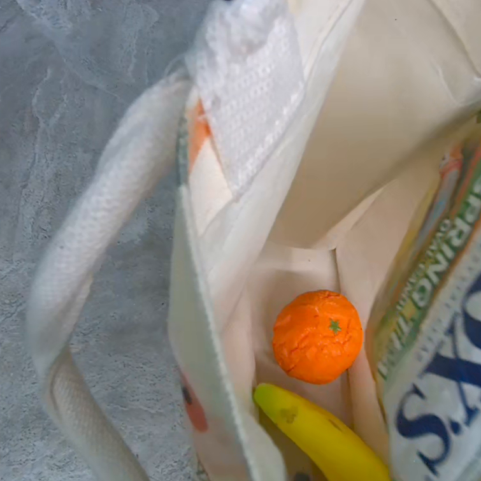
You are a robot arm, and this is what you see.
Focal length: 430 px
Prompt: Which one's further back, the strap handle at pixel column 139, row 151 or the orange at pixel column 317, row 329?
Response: the orange

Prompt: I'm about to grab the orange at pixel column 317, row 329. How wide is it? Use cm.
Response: 6.8 centimeters

